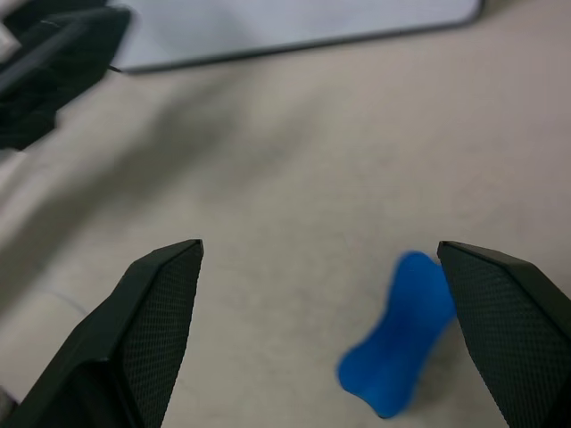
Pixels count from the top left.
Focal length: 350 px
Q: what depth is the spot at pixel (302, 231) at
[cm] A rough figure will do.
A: 19cm
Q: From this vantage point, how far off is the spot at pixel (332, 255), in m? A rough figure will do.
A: 0.18m
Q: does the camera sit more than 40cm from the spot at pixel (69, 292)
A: No
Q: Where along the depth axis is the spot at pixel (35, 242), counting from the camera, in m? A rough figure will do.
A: 0.26m
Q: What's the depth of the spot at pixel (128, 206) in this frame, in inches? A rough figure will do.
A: 10in
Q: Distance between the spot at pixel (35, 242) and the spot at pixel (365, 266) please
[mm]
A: 238mm
